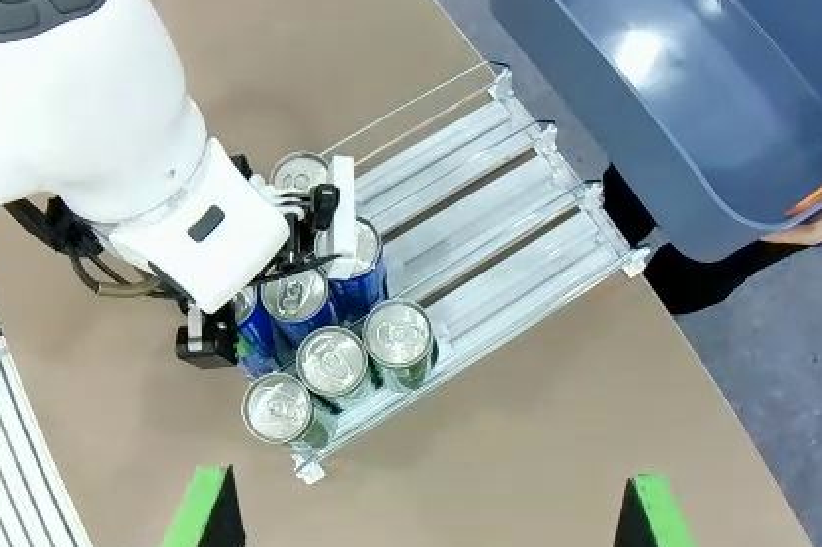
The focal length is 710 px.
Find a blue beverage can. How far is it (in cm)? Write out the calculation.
Location: (295, 301)
Edge pixels: (274, 318), (327, 288)
Span in the image = sqrt((327 - 274)^2 + (318 - 288)^2) = 61 px
Actual span: about 4.6 cm
Depth = focal length * actual span / span in the image = 710 * 4.6 / 61 = 53.5 cm
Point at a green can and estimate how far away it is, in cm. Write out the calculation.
Location: (402, 346)
Edge pixels: (368, 352), (433, 338)
Span in the image = sqrt((433 - 368)^2 + (352 - 338)^2) = 66 px
Actual span: about 4.9 cm
Depth = focal length * actual span / span in the image = 710 * 4.9 / 66 = 52.7 cm
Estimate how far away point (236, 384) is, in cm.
65.5
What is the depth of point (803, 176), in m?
0.463
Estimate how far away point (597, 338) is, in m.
0.658
